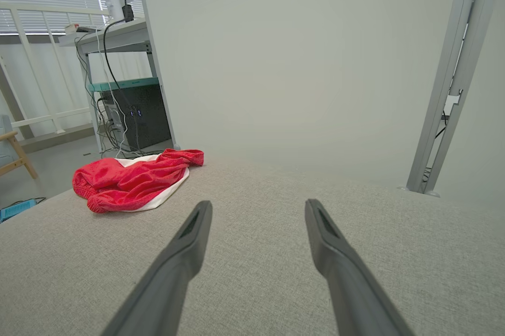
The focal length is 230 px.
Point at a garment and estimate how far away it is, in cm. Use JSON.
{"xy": [133, 179], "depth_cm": 37.9}
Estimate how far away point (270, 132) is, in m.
0.824
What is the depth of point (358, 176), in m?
0.712
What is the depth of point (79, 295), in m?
0.239
